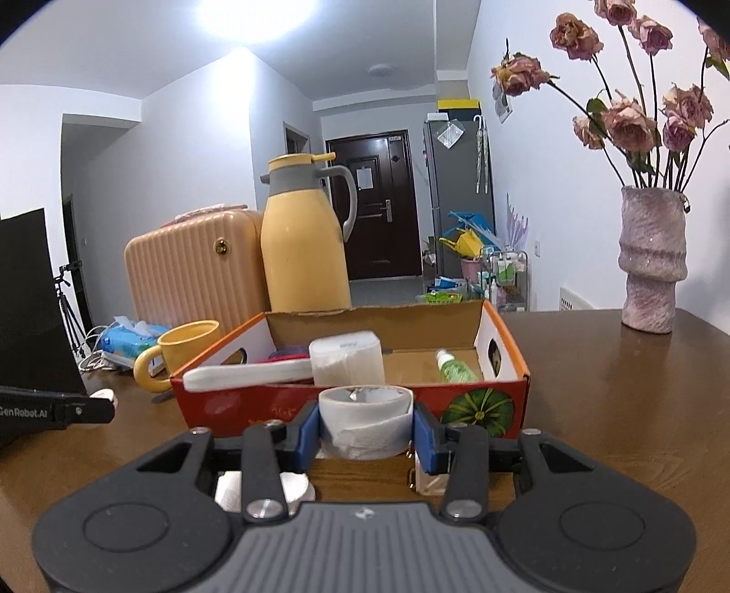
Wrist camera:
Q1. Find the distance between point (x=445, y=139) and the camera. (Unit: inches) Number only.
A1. 102.6

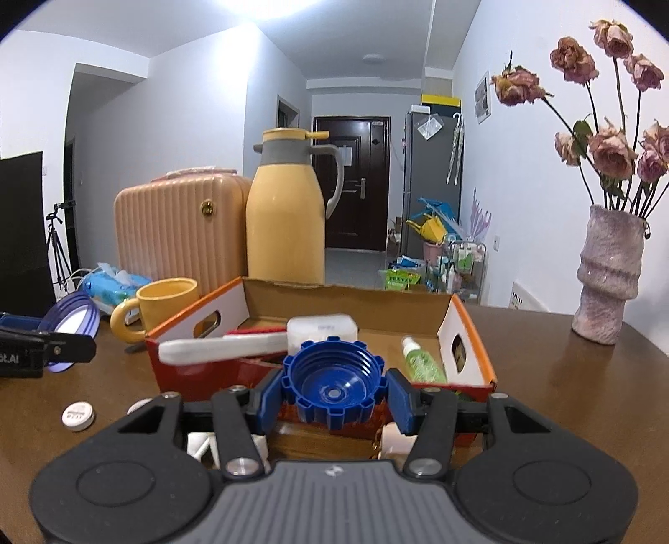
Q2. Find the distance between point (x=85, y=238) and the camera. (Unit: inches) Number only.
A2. 124.1

